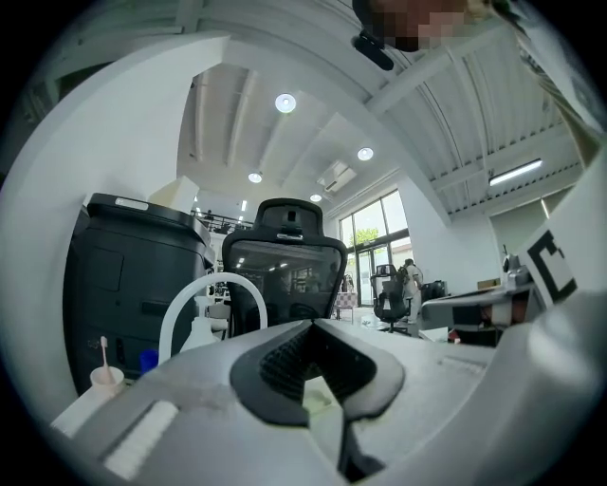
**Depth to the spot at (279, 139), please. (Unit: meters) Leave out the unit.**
4.226

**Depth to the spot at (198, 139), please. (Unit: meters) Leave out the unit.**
3.688

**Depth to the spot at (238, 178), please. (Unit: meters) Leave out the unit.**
5.388

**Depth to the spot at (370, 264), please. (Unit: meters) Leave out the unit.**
5.328

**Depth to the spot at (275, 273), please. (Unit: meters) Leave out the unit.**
0.534

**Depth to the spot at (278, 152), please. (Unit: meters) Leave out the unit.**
4.747

